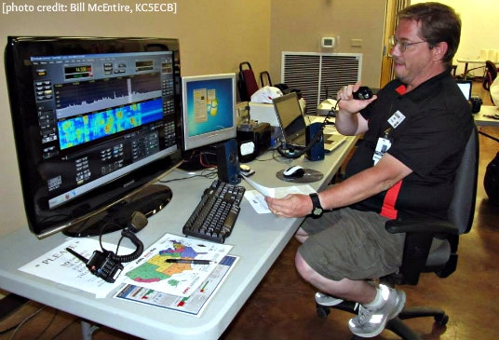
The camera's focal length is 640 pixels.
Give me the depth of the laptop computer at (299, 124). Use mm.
Its depth is about 2845 mm.
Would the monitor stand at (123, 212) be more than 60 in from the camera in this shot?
yes
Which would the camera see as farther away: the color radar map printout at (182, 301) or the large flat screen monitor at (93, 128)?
I think the large flat screen monitor.
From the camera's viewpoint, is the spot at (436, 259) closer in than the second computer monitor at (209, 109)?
yes
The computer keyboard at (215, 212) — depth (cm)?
Its depth is about 190.8 cm.
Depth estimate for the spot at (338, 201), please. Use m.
Maybe 2.058 m.
